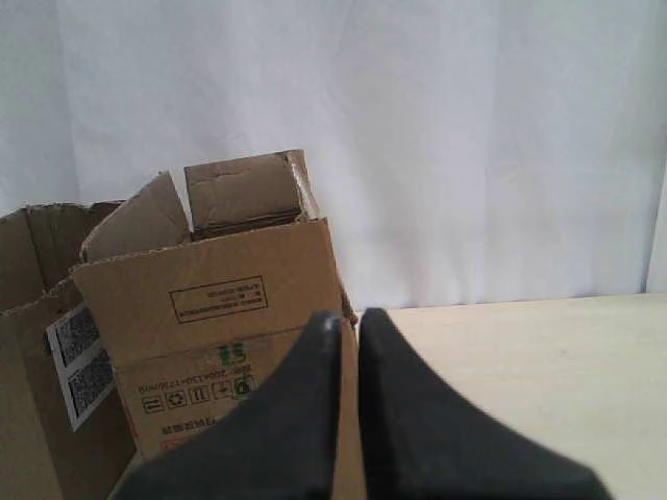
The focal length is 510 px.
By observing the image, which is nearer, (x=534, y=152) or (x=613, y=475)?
(x=613, y=475)

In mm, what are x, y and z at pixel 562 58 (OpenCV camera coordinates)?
(264, -197, 597)

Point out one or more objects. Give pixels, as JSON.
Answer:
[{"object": "narrow brown cardboard box", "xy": [198, 301]}]

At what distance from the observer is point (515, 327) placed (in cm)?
63.0

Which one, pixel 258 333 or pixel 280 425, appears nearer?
pixel 280 425

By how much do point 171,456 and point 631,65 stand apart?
0.682 meters

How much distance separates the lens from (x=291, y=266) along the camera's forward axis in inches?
11.61

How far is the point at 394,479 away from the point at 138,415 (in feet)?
1.014

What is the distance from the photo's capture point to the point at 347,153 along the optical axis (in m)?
0.647

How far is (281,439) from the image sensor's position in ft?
0.209

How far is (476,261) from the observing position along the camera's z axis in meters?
0.682

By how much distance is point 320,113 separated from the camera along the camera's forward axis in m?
0.633

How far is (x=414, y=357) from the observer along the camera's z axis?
0.303ft

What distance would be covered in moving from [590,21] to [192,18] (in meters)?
0.454

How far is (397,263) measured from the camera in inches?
27.16

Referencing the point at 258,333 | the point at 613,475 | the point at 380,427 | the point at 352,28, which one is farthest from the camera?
the point at 352,28

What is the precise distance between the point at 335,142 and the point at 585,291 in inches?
15.20

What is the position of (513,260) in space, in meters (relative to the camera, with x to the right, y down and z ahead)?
(0.238, 0.041, 0.679)
